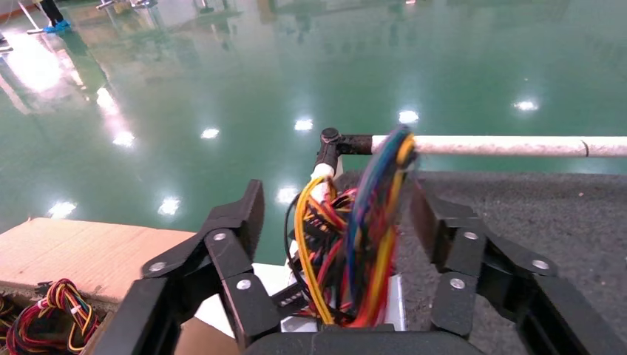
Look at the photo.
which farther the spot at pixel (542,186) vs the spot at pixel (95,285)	The spot at pixel (542,186).
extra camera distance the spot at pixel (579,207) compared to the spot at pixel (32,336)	7.5 cm.
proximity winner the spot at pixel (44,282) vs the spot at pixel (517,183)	The spot at pixel (44,282).
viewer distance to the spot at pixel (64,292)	33.6 cm.
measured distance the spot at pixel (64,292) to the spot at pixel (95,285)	3.5 cm.
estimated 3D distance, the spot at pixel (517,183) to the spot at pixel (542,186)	3.2 cm.
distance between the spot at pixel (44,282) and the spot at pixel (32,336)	5.8 cm.
